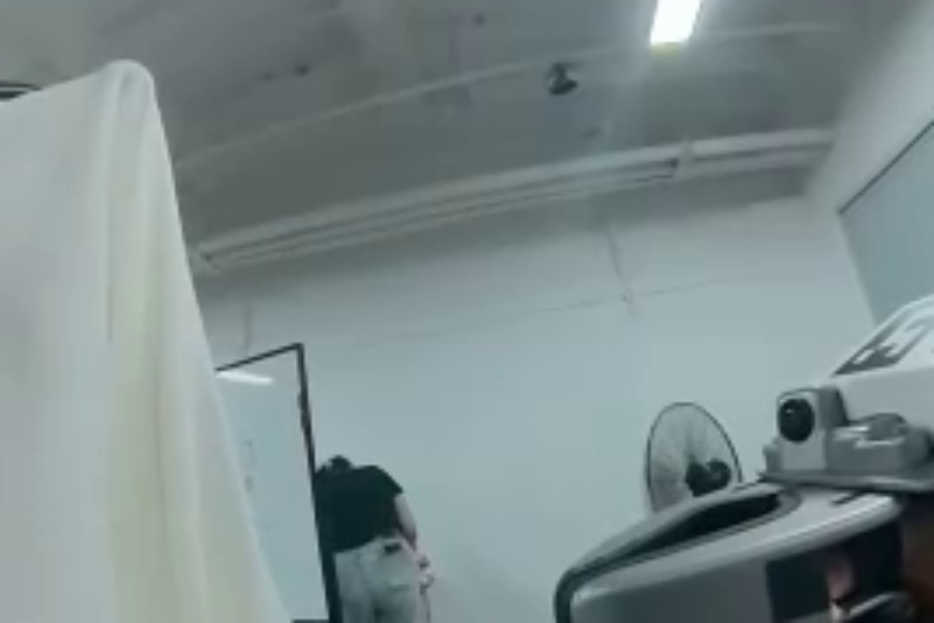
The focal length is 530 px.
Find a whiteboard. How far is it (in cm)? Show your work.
Position in the image: (267, 397)
Edge pixels: (258, 359), (318, 622)
Apparent size = √((318 − 258)² + (622 − 359)²) = 270 px
Physical size ≈ 88.9 cm
Distance from the camera = focal length × physical size / apparent size = 530 × 88.9 / 270 = 174.5 cm
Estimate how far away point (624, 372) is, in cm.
305.5
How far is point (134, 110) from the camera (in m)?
0.171
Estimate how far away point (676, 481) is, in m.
2.541
